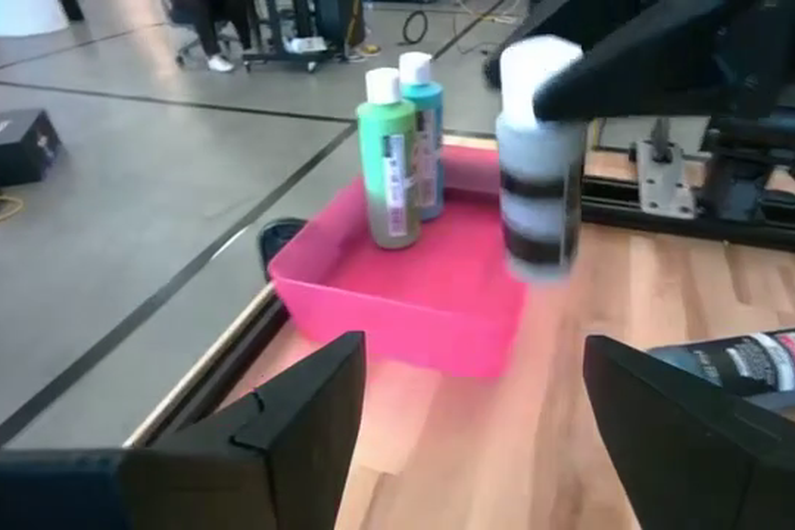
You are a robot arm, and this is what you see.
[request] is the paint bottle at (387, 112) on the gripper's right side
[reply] No
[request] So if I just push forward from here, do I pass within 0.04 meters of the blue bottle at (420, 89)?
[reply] No
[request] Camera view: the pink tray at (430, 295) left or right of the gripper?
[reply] Left, as far as I can tell.
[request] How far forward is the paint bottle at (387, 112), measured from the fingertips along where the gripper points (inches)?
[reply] Something like 12.5 inches.
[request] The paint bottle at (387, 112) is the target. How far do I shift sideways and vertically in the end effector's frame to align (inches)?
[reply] It's 1.9 inches left and 1.7 inches up in the gripper's frame.
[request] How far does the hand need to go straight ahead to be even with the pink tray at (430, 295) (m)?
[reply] Around 0.291 meters forward.
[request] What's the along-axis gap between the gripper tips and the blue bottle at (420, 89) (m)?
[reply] Close to 0.368 meters.
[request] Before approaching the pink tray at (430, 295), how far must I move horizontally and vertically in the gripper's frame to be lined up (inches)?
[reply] The in-plane displacement from the gripper axis to the pink tray at (430, 295) amounts to 0.5 inches left and 4.3 inches down.
